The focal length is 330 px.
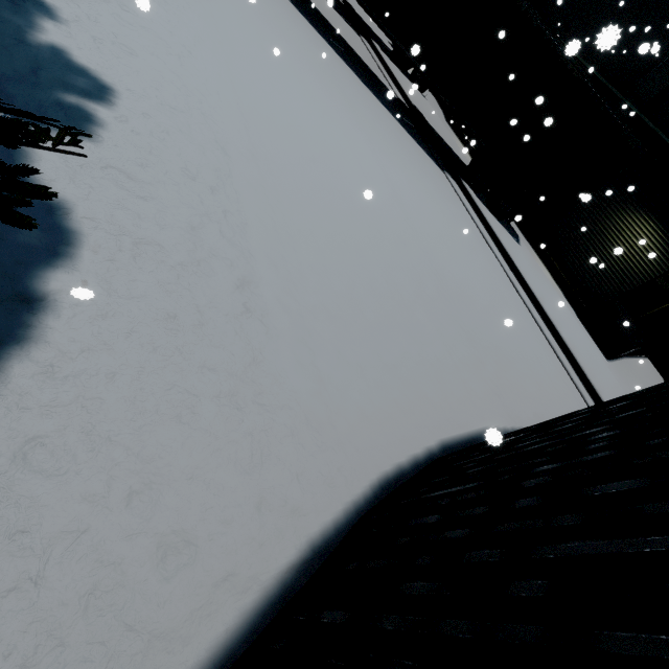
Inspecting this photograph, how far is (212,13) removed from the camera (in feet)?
21.8

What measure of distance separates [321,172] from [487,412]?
4.89 meters

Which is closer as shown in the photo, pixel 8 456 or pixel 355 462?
pixel 8 456

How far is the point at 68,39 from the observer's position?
362cm

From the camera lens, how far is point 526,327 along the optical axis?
8523 millimetres

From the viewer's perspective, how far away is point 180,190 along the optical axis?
3.50 meters

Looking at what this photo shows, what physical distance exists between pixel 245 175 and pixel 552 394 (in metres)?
7.38

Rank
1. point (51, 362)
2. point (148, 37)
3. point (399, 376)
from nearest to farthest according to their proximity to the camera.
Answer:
point (51, 362)
point (399, 376)
point (148, 37)

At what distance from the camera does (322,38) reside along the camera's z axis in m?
11.0

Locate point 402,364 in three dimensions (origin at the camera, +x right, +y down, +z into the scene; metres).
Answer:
(0.92, 0.40, 4.49)

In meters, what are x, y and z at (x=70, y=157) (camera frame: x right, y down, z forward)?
(-2.28, -1.53, 2.89)

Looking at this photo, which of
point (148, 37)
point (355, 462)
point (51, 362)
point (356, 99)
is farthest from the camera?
point (356, 99)

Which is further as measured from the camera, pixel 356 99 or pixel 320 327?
pixel 356 99

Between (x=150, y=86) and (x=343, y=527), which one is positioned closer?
(x=343, y=527)

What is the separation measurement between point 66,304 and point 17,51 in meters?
2.80

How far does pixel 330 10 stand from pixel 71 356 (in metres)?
18.7

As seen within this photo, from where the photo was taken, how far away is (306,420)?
310cm

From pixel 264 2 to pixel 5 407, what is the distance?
12.0m

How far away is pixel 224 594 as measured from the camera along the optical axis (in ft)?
6.59

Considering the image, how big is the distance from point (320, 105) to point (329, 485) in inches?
322

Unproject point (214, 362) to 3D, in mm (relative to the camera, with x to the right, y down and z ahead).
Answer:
(-974, 225, 2723)

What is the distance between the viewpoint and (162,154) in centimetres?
360

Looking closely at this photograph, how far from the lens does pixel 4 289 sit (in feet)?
6.97
